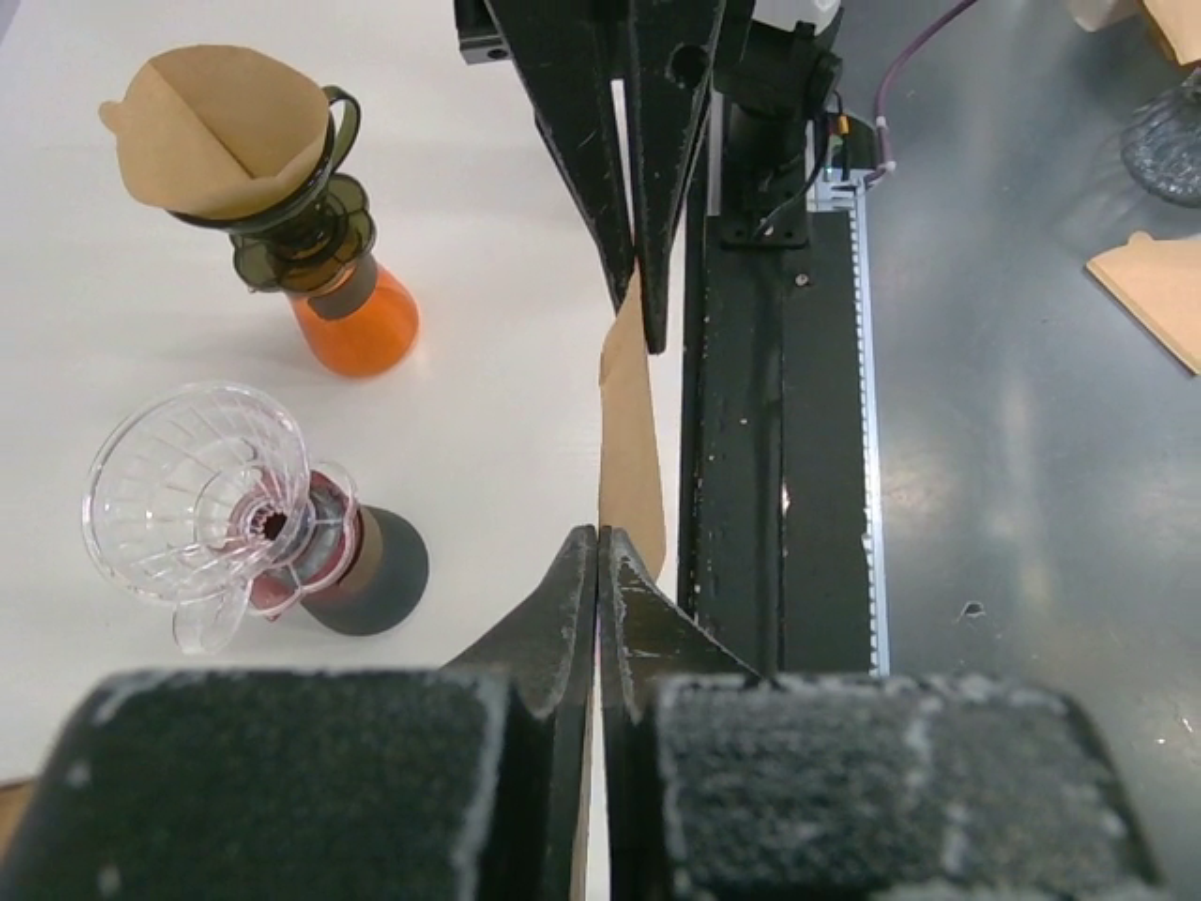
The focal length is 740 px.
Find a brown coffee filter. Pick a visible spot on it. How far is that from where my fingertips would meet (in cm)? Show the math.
Where the fingertips would meet: at (597, 543), depth ≈ 14.9 cm
Brown coffee filter: at (218, 126), depth ≈ 41.8 cm
Ahead = object depth - fingertip depth = 41.8 - 14.9 = 26.9 cm
Right of the fingertips ≈ -22.2 cm
Down from the fingertips ≈ -20.7 cm
Distance = √(ahead² + right² + down²) = √(26.9² + (-22.2)² + (-20.7)²) = 40.6 cm
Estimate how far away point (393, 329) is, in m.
0.559
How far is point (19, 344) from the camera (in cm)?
61.2
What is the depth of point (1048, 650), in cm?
47.7
